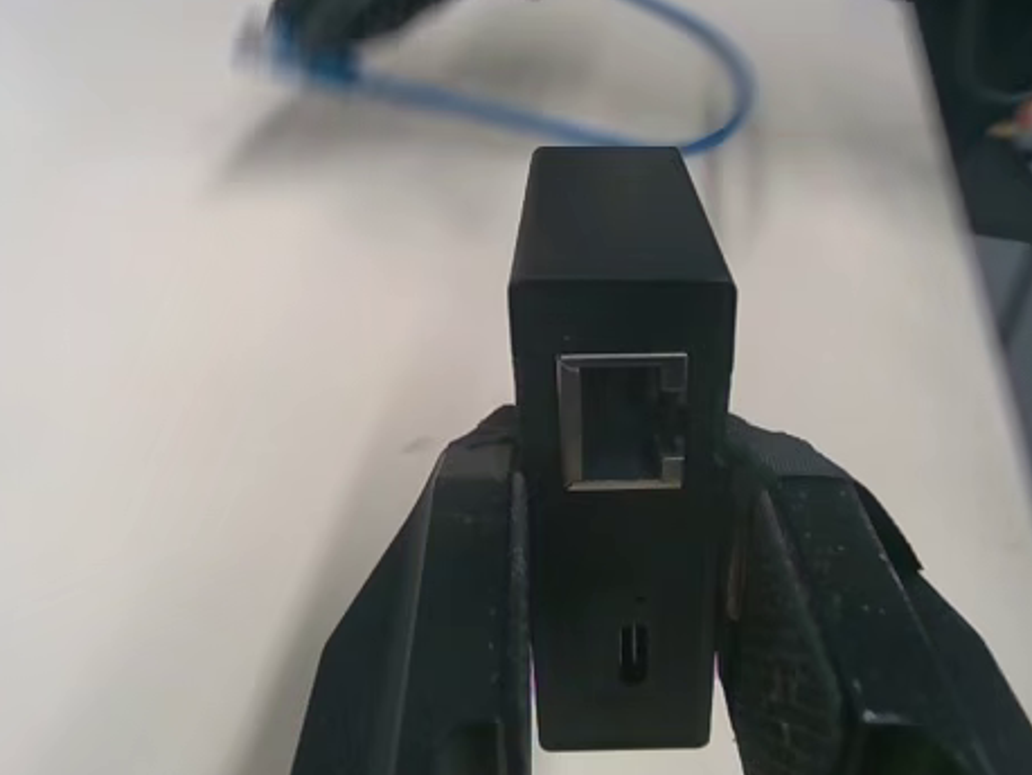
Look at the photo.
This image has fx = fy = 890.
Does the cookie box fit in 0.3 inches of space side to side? This image doesn't seem to have a cookie box in it.
Find the true width of the box. About 0.7 inches, judging by the image.
